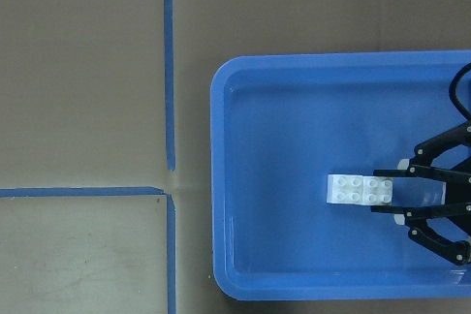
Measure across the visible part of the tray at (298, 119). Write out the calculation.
Actual size ≈ 24.4 cm
Edges: (344, 54), (349, 298)
Apparent size = √((349 - 344)² + (298 - 54)²) = 244 px
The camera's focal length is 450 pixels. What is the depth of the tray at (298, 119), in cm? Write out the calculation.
Depth = focal length × actual size / apparent size = 450 × 24.4 / 244 = 45.0 cm
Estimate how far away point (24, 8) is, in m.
0.48
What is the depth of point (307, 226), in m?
0.50
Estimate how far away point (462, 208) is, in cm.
38.1
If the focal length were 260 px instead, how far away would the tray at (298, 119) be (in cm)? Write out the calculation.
Depth = focal length × actual size / apparent size = 260 × 24.4 / 244 = 26.0 cm
